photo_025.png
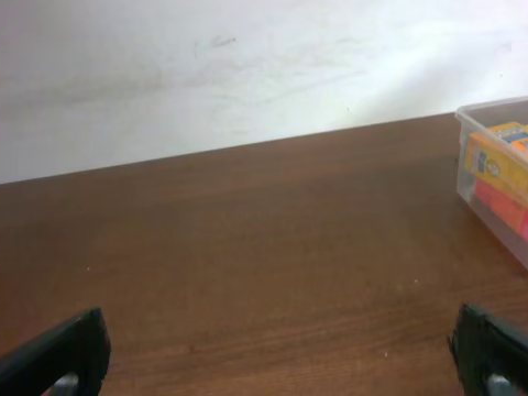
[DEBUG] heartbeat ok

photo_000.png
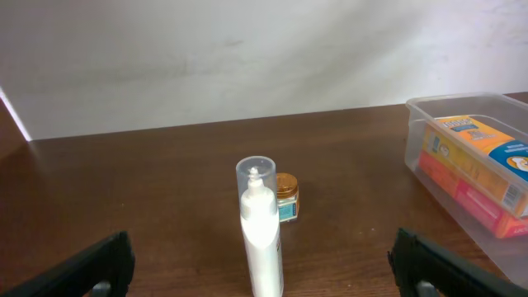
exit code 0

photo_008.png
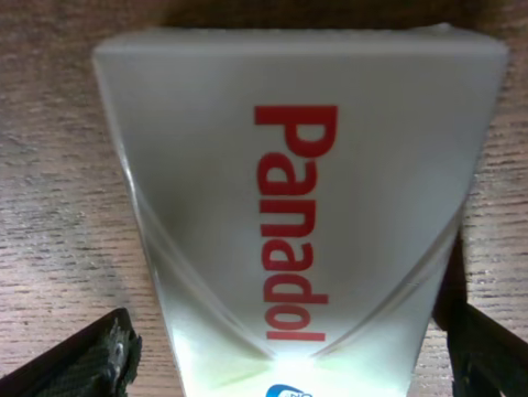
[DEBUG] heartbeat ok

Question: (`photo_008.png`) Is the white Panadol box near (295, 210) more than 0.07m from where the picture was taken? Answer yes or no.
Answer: no

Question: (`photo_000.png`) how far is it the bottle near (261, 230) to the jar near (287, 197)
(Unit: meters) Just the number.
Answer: 0.121

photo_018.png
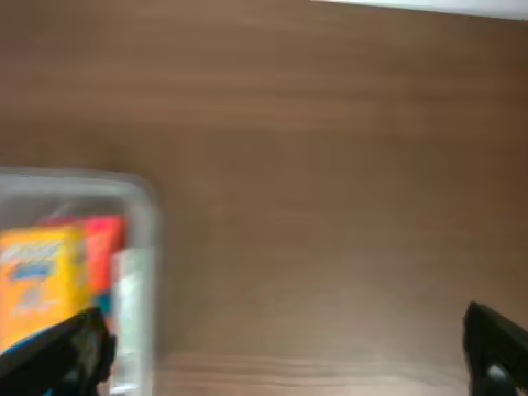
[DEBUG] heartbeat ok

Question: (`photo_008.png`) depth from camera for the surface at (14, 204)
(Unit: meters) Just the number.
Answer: 0.089

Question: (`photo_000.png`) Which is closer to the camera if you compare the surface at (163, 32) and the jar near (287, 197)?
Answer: jar near (287, 197)

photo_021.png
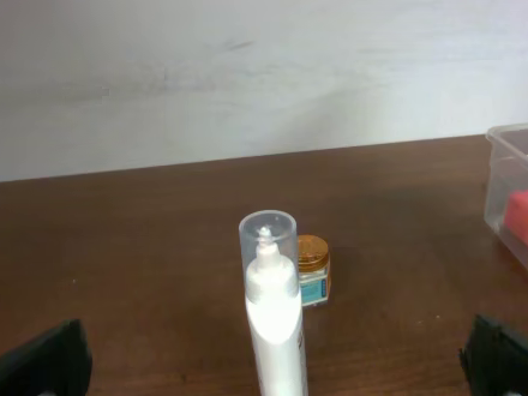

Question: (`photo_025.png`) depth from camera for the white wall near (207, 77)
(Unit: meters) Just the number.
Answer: 0.564

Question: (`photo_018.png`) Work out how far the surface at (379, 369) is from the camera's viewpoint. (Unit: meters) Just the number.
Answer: 0.372

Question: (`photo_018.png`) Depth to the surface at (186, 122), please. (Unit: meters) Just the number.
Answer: 0.381

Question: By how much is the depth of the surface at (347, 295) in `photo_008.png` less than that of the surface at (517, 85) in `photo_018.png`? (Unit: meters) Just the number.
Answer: 0.341

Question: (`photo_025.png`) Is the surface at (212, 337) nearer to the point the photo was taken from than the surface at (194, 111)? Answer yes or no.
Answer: yes

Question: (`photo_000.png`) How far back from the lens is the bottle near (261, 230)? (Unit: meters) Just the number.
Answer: 0.195

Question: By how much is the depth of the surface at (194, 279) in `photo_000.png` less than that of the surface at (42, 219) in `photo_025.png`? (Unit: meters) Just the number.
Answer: 0.244

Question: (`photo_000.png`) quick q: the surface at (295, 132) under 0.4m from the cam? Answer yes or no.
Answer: no

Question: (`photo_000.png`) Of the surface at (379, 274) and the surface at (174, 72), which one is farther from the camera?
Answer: surface at (174, 72)

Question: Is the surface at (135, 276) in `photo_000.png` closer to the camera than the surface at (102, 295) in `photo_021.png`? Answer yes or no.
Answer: yes

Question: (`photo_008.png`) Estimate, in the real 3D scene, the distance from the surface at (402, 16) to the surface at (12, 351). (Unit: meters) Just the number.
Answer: 0.148

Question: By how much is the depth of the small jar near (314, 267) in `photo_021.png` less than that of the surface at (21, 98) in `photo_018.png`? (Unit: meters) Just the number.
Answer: 0.067

